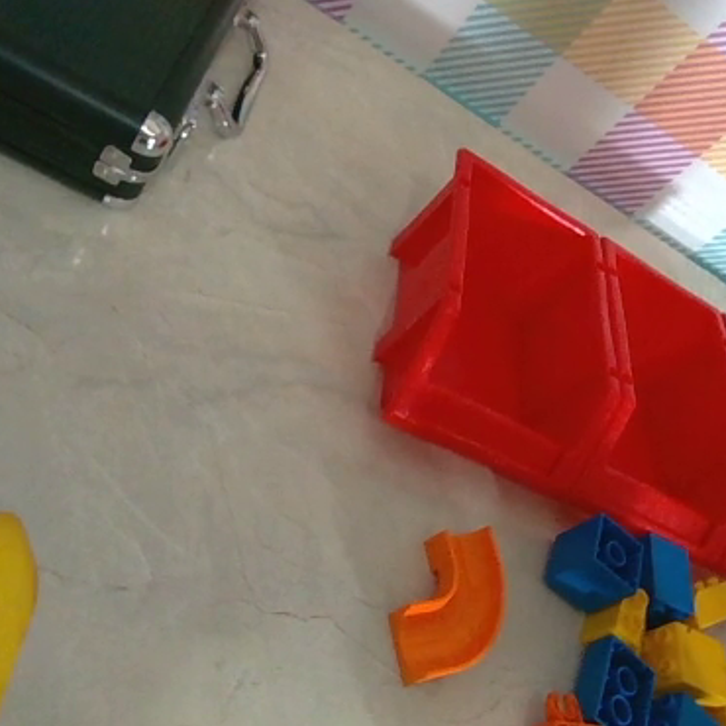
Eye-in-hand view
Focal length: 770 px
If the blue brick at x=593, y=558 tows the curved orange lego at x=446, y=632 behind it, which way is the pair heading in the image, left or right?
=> Right
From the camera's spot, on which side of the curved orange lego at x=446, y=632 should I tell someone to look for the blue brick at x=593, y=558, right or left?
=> Right
